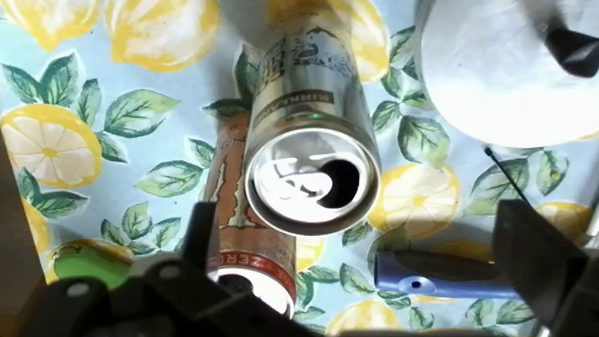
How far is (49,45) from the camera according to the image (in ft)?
1.085

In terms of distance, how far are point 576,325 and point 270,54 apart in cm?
20.6

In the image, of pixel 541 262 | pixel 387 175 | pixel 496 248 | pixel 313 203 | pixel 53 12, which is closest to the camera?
pixel 541 262

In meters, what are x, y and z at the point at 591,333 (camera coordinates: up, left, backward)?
(-0.028, -0.049, -0.092)

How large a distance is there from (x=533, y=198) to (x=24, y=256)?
60.19 inches

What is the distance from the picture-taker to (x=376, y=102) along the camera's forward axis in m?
0.358

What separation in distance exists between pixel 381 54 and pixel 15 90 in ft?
0.835

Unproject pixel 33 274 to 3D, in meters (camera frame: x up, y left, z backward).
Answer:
(-0.334, 0.835, -1.569)

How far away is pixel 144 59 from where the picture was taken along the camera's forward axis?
0.337 meters

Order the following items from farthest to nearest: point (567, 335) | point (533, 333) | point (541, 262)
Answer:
point (533, 333) → point (541, 262) → point (567, 335)

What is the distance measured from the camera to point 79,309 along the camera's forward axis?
0.318 ft

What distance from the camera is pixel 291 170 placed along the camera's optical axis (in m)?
0.202

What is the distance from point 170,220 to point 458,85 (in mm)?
243

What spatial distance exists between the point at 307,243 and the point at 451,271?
0.378 feet

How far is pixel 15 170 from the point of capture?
389mm

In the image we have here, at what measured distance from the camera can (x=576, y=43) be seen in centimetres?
28.3

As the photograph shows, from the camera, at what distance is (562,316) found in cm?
9.7

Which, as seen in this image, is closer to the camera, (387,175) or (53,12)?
(53,12)

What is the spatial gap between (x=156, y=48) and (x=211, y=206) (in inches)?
8.60

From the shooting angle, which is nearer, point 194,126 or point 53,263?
point 194,126

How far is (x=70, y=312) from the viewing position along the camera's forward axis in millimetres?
96

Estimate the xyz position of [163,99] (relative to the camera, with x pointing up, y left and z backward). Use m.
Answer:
(0.049, 0.096, -0.354)

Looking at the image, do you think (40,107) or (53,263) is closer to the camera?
(40,107)
